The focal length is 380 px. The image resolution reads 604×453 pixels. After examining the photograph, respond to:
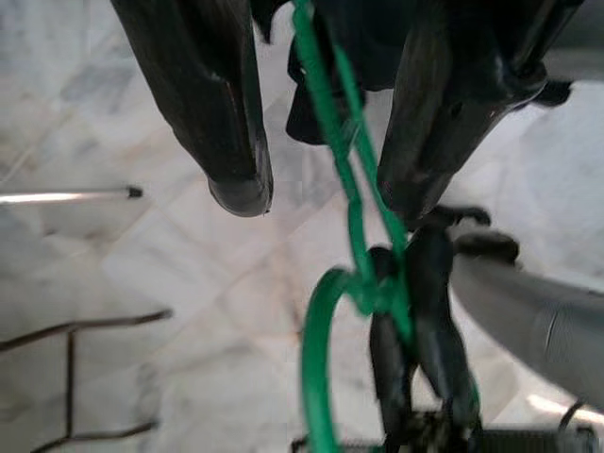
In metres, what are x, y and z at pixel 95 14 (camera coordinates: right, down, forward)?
(-0.464, -0.482, 0.828)

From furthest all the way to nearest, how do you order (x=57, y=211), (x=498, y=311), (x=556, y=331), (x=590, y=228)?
1. (x=57, y=211)
2. (x=590, y=228)
3. (x=498, y=311)
4. (x=556, y=331)

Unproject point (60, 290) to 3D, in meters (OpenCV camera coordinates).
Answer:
(-0.654, 0.162, 0.999)

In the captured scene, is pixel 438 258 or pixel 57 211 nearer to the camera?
pixel 438 258

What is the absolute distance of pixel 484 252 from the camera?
0.446m

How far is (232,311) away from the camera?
0.961 m

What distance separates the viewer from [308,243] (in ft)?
2.890

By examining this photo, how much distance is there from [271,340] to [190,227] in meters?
0.354

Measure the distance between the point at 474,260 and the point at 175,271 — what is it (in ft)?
2.424

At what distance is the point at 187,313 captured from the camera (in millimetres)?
979

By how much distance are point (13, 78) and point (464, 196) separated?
3.515ft

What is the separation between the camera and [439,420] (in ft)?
0.478

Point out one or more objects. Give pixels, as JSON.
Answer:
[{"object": "green hanger", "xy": [330, 141]}]

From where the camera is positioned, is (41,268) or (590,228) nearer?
(590,228)

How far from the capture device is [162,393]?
1067 mm

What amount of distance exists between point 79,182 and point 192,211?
0.295 meters

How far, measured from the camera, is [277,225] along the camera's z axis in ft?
2.882

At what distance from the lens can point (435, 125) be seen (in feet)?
0.218
